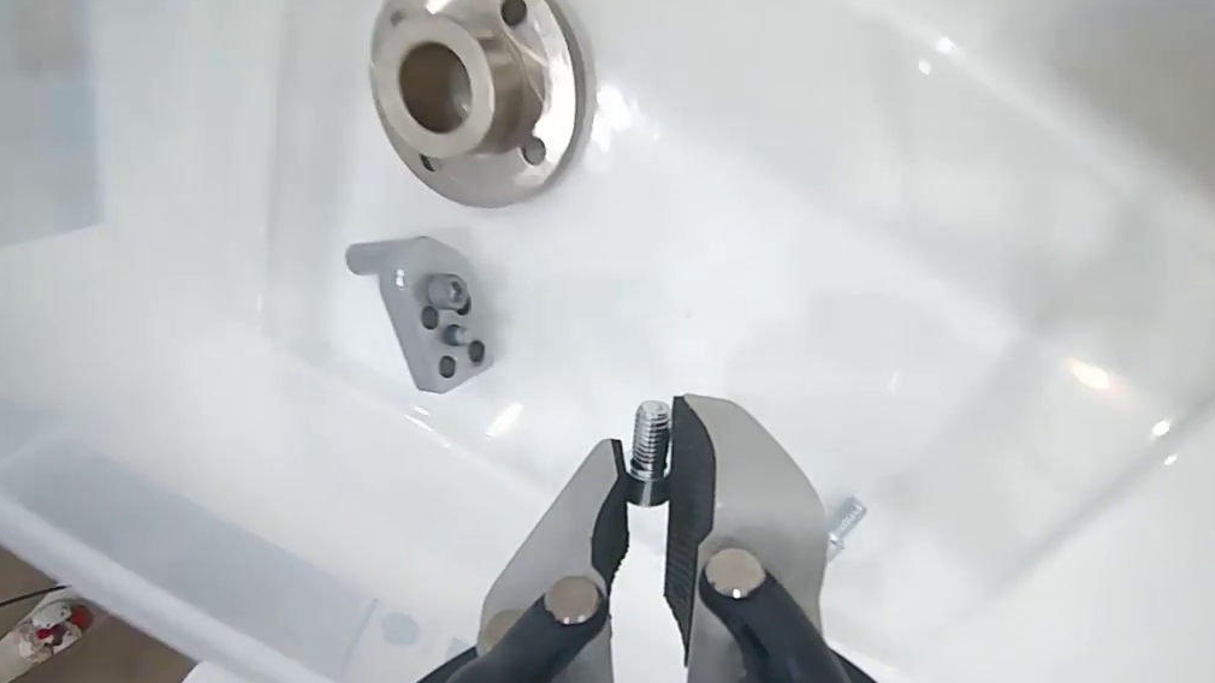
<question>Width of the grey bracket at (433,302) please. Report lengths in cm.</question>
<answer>2.9 centimetres</answer>
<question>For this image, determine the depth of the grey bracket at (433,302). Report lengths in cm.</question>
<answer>17.7 centimetres</answer>
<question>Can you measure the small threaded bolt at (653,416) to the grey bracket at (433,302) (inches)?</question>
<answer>3.9 inches</answer>
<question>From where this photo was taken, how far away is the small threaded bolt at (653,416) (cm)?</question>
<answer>11.7 centimetres</answer>
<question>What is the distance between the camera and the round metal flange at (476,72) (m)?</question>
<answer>0.136 metres</answer>
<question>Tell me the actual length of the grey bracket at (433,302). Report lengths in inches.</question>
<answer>1.9 inches</answer>
